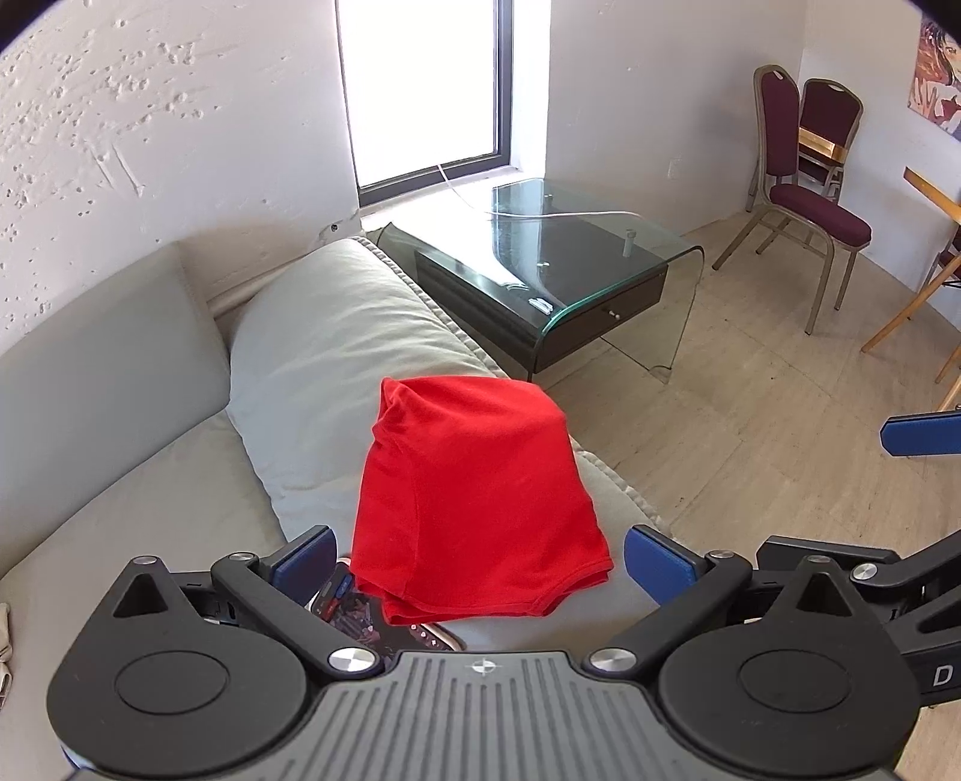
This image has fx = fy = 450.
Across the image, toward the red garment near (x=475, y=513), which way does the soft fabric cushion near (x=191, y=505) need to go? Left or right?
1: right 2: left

1: right

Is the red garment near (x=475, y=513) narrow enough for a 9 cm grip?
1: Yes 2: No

2: No

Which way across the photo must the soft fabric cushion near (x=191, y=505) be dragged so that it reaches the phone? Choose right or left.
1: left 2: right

2: right

